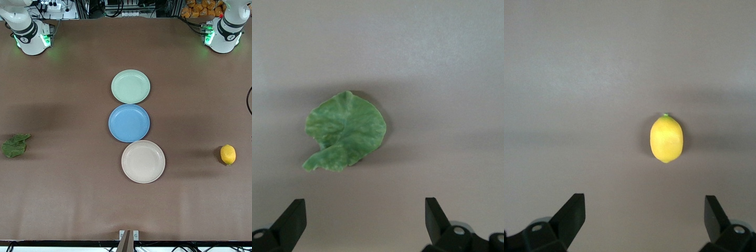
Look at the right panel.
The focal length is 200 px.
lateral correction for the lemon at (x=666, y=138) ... right
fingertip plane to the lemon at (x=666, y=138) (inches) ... 8.0
